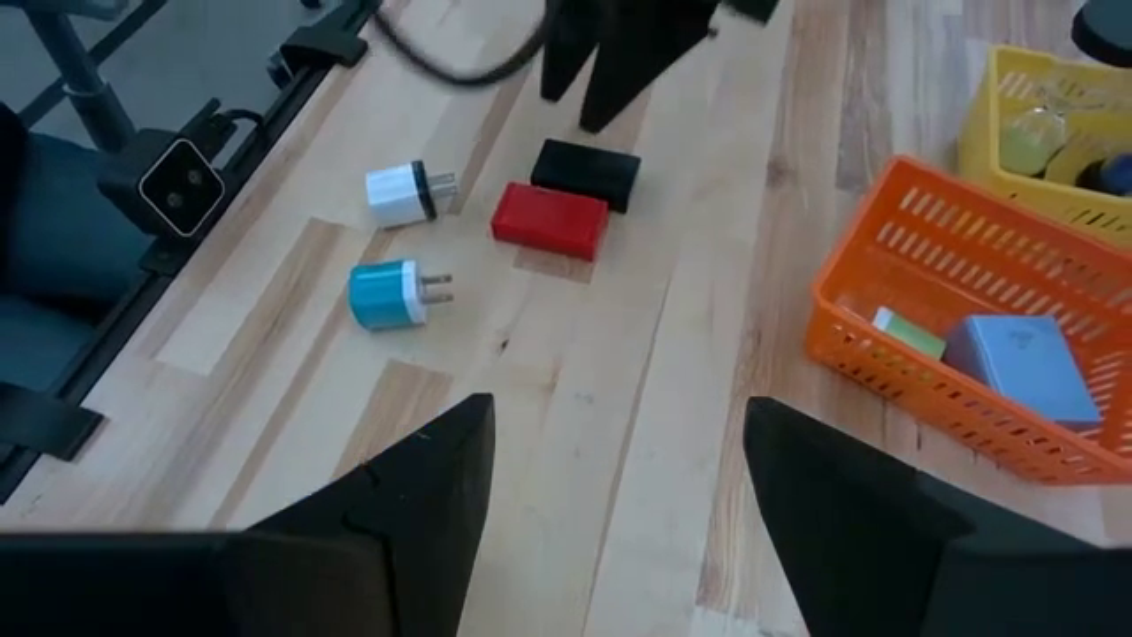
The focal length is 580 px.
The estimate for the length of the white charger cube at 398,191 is 54mm.
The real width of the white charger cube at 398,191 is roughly 34mm.
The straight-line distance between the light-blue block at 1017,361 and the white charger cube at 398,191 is 329mm.
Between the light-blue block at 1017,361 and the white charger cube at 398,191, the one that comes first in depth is the light-blue block.
